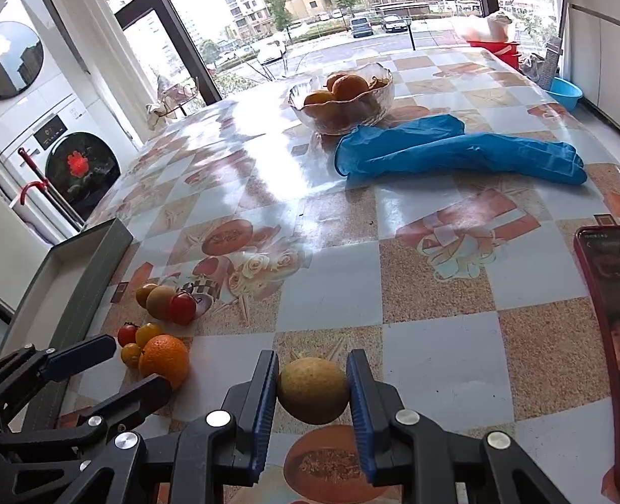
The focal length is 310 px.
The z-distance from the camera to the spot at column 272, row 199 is 28.1cm.
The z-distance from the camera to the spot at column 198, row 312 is 21.8cm.
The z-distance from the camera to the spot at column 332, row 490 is 11.1cm.
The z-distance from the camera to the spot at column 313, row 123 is 31.7cm.
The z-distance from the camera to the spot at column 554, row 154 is 18.6cm.
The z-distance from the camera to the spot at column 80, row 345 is 15.6cm.
